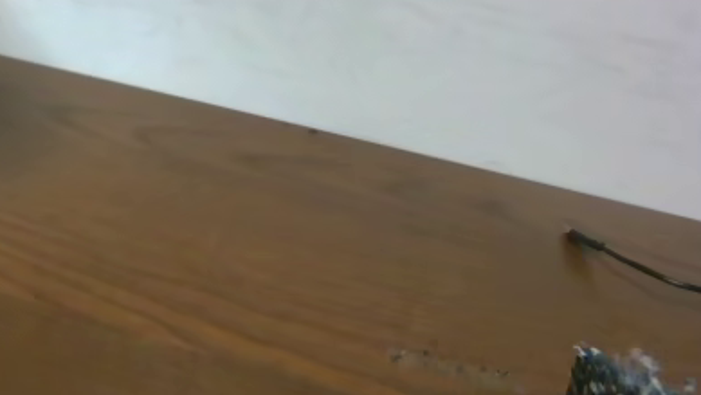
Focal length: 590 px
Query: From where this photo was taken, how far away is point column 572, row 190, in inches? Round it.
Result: Point column 572, row 190 sits about 25 in away.
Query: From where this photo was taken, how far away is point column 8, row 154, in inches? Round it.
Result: Point column 8, row 154 sits about 18 in away.
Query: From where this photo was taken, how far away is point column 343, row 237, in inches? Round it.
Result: Point column 343, row 237 sits about 18 in away.
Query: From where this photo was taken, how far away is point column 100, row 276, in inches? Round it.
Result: Point column 100, row 276 sits about 14 in away.
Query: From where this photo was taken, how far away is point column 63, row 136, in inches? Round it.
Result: Point column 63, row 136 sits about 20 in away.
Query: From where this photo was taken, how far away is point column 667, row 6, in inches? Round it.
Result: Point column 667, row 6 sits about 22 in away.
